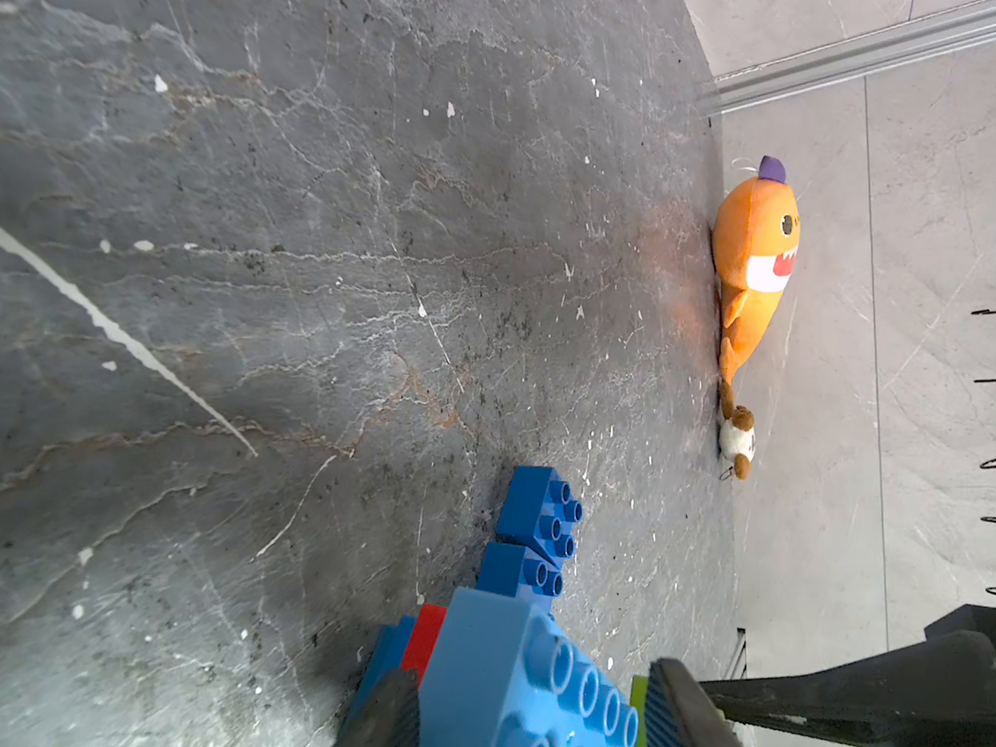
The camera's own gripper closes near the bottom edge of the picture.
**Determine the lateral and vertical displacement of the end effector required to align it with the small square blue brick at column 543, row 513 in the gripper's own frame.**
Right by 0.5 cm, then down by 5.6 cm.

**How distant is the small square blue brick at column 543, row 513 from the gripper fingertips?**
About 13.1 cm.

